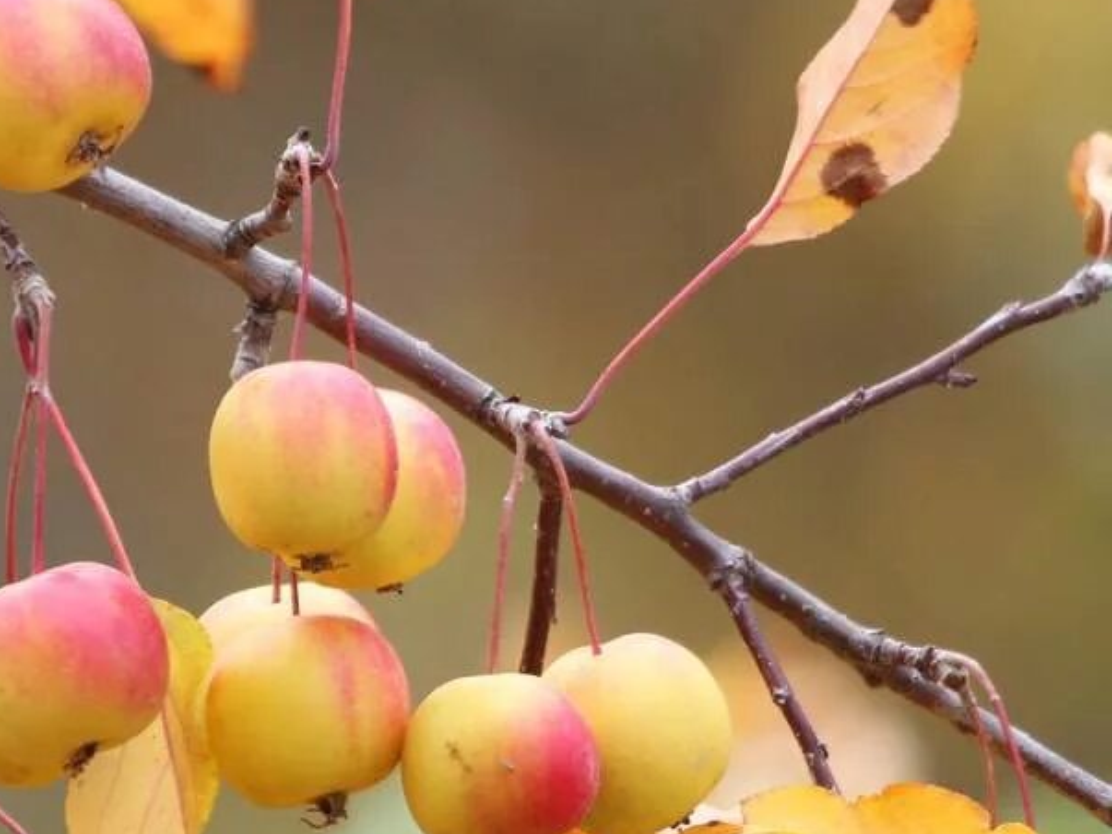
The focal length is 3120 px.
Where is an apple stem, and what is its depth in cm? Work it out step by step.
Pixel: (504, 550)
Endpoints: (489, 672), (520, 434)
Size in the image = sqrt((520 - 489)**2 + (672 - 434)**2) = 240 px
Physical size ~ 3.0 cm
Distance from the camera = focal length * physical size / size in the image = 3120 * 3.0 / 240 = 39.0 cm
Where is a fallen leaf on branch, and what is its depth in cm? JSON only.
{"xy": [152, 825], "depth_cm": 38.2}
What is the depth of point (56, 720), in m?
0.359
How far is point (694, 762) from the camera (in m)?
0.387
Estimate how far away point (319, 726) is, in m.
0.371
